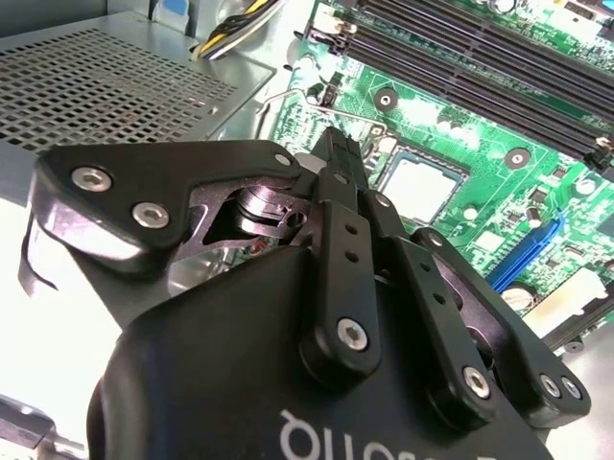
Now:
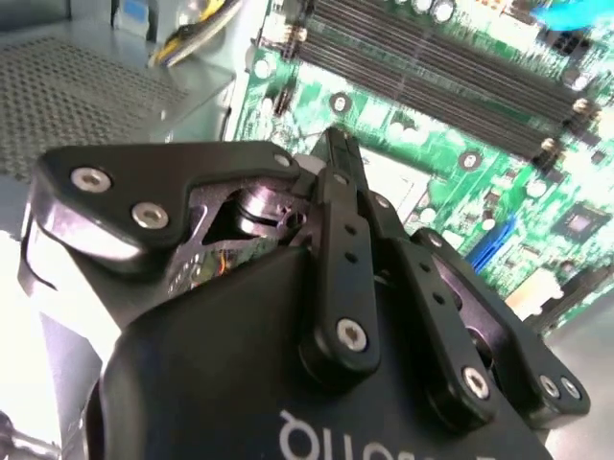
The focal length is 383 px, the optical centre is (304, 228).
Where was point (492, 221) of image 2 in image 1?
[538, 220]
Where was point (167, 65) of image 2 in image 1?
[209, 59]
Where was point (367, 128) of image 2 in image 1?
[413, 124]
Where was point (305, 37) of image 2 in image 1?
[356, 29]
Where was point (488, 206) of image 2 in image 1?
[534, 204]
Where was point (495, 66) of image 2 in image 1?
[553, 59]
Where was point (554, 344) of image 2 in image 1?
[590, 346]
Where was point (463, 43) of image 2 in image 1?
[521, 35]
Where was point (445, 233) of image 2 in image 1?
[485, 232]
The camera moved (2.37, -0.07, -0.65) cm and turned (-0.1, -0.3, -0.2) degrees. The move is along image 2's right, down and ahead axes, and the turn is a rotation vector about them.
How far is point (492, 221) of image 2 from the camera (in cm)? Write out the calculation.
In image 1: (538, 220)
Lens distortion: small
Corrected for the turn = (538, 220) rotated by (0.1, 0.3, 0.2) degrees = (541, 220)
Shift in x = 541 - 492 = 49 px
Pixels from centre = 541 - 304 = 237 px
Depth = (focal length · move right - pixels from centre · move ahead) / shift = (383 · 2.37 - 237 · (-0.65)) / 49 = (907.71 - (-154.05)) / 49 = 1061.76 / 49 = 21.7 cm
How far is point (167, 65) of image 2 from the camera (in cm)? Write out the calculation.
In image 1: (209, 59)
Lens distortion: small
Corrected for the turn = (209, 59) rotated by (0.1, 0.3, 0.2) degrees = (212, 58)
Shift in x = 212 - 167 = 45 px
Pixels from centre = 212 - 304 = -92 px
Depth = (focal length · move right - pixels from centre · move ahead) / shift = (383 · 2.37 - (-92) · (-0.65)) / 45 = (907.71 - 59.8) / 45 = 847.91 / 45 = 18.8 cm
